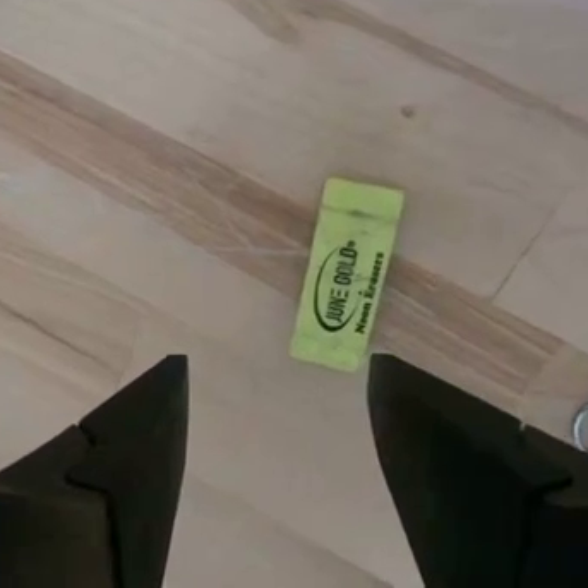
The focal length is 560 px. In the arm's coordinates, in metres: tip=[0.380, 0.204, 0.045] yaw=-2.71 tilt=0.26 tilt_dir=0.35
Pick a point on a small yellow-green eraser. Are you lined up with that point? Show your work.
Small yellow-green eraser: pixel (360, 208)
Going straight down, the gripper lands at: (305, 300)
Gap right in the image ≈ 0.012 m
Gap up in the image ≈ 0.025 m
Image right, in the arm's axes = (cos(yaw), sin(yaw)) = (cos(-2.71), sin(-2.71)) = (-0.908, -0.418)
Image up, in the arm's axes = (-sin(yaw), cos(yaw)) = (0.418, -0.908)
Move = gap right × image right + gap up × image up = 0.012 × (-0.908, -0.418) + 0.025 × (0.418, -0.908) = (0.000, -0.028) m
Target = tip + move = (0.380, 0.204) + (0.000, -0.028) = (0.380, 0.176) m
Length of the move = √(0.000² + (-0.028)²) = 0.028 m
Lined up (within 0.02 m)? 0.028 ≥ 0.02, so no
